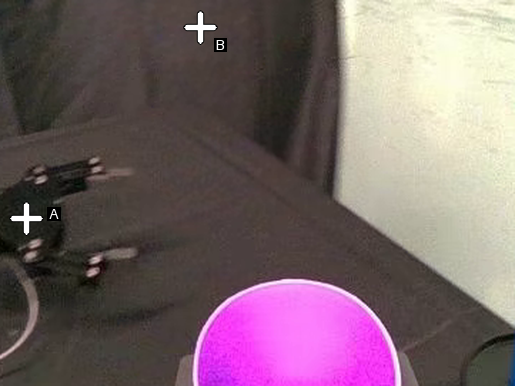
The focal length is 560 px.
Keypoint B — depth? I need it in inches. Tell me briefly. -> It's about 33.6 inches away.
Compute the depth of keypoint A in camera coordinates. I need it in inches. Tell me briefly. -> Somewhere near 15.3 inches.
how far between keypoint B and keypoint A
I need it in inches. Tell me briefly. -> approx 21.3 inches
